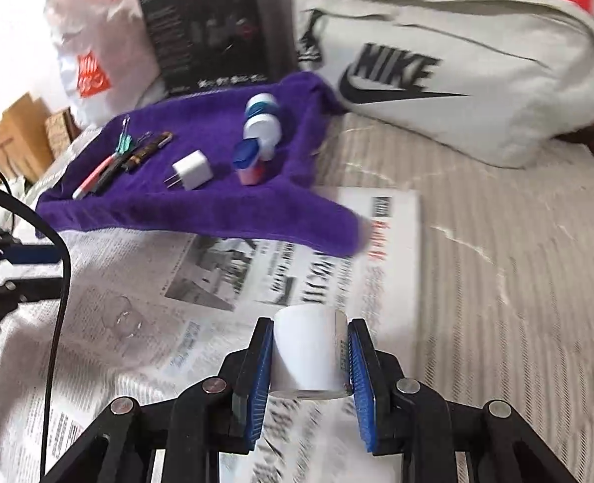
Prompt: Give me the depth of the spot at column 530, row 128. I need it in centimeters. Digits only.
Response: 20.4

